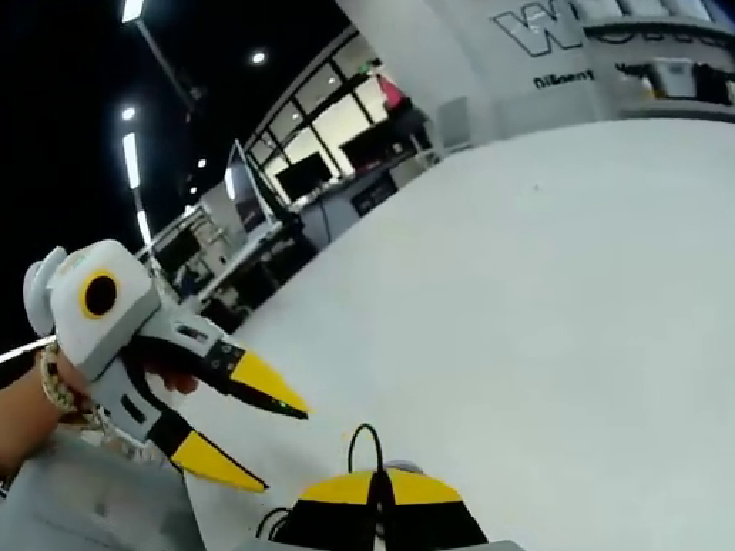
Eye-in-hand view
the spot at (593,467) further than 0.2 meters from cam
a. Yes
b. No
b
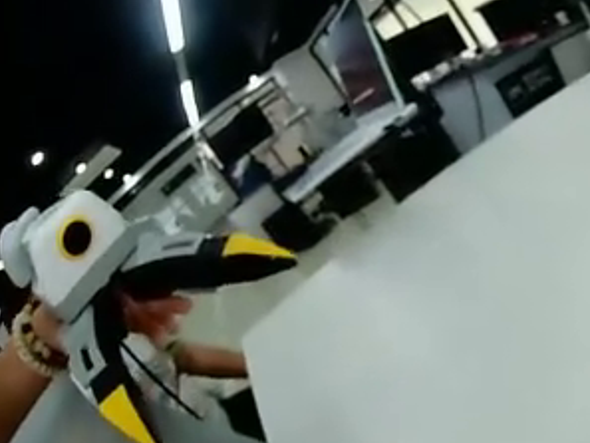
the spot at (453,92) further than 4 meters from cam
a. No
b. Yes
a
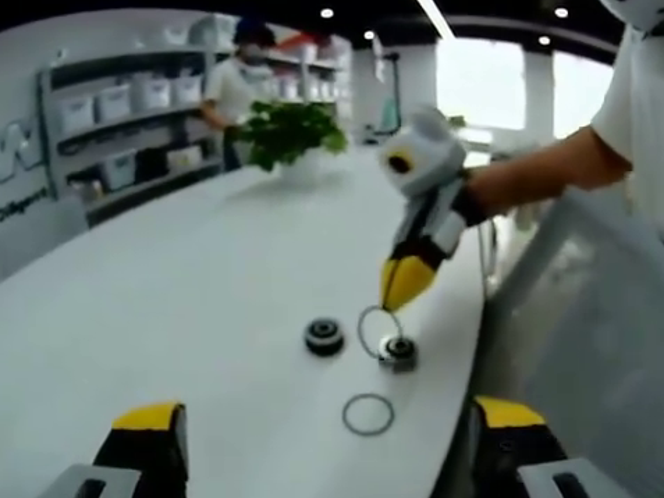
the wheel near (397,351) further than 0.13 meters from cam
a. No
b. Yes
b
